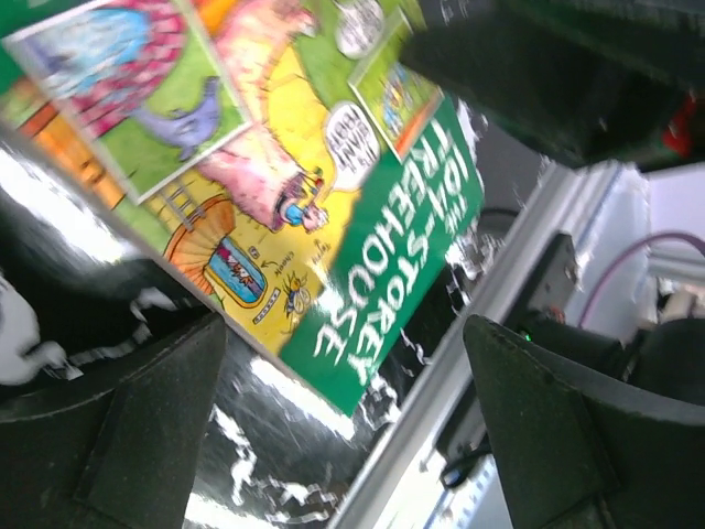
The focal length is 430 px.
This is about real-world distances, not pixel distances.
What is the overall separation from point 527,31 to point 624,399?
0.130m

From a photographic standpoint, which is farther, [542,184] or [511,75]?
[542,184]

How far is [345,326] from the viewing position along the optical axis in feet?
0.572

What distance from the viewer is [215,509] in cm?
17.0

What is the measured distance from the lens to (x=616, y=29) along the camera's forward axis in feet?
0.277

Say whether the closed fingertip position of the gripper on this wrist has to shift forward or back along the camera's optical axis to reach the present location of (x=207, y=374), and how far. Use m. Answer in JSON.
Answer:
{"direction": "back", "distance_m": 0.023}

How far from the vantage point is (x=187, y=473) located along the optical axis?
112mm

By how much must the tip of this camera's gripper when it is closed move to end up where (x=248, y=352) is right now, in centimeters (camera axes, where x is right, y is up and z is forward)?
(-3.9, -1.3, 1.5)

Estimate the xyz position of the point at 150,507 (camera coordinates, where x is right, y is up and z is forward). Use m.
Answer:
(-0.044, -0.051, 0.091)

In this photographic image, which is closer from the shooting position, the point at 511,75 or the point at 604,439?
the point at 604,439

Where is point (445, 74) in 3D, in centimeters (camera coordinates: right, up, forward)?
(3.3, 7.0, 15.3)

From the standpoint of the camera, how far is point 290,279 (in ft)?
0.483

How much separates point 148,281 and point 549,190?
0.939ft

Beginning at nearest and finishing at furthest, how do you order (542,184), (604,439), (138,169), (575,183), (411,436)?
(604,439)
(138,169)
(411,436)
(542,184)
(575,183)

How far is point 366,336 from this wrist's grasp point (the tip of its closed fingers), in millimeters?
39

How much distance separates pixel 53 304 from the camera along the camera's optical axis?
0.116 m

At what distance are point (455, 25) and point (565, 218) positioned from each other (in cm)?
24.3

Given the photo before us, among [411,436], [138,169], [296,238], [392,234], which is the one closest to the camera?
[138,169]

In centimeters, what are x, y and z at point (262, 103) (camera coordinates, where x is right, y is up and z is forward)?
(-2.7, 4.8, 12.4)

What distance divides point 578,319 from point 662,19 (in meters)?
0.400

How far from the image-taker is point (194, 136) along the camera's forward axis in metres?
0.112

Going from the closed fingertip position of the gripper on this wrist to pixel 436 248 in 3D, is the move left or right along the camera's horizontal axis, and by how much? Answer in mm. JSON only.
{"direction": "right", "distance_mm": 43}

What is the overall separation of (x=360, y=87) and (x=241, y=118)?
0.163 ft

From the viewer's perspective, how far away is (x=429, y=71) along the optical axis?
15.4 cm

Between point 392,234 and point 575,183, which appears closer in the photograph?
point 392,234

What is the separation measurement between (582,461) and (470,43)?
136 mm

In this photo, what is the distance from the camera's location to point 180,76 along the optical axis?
4.19 inches
